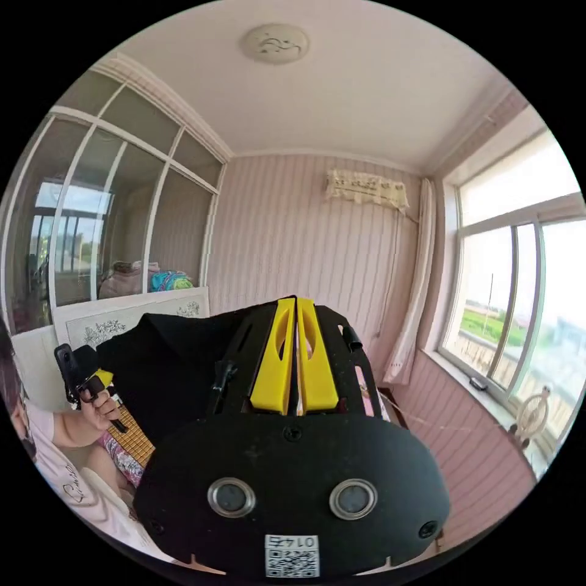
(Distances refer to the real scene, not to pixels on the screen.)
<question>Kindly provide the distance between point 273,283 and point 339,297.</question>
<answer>905 millimeters</answer>
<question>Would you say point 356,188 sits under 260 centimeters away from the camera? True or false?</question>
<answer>true</answer>
